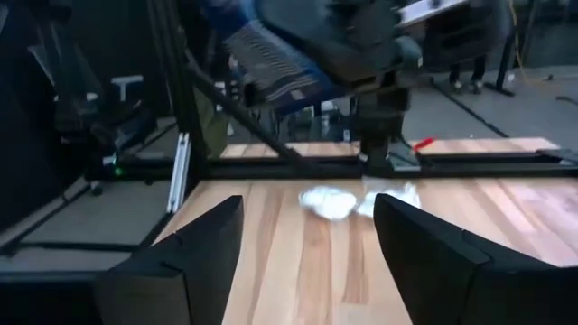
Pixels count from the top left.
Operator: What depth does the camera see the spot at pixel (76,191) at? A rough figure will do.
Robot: Around 234 centimeters.
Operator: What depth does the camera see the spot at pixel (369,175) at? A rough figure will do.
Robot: Around 57 centimeters.
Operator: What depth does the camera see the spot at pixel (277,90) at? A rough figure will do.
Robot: Around 16 centimeters.
